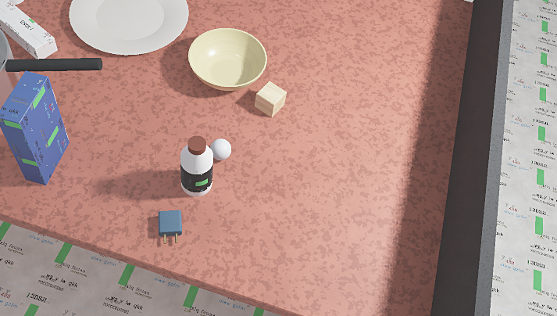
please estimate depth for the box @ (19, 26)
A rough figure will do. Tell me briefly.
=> 1.1 meters or so.
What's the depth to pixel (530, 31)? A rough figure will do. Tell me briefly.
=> 2.5 meters from the camera.
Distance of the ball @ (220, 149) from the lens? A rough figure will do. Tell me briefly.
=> Somewhere near 1.0 meters.
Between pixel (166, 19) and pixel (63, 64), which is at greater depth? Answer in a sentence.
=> Pixel (166, 19) is further.
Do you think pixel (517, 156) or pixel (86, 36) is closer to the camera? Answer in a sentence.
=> Pixel (86, 36) is closer.
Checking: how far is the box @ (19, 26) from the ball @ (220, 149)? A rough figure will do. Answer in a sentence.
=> That's roughly 0.5 meters.
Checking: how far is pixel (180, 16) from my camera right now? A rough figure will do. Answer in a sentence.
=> The depth is 1.2 meters.
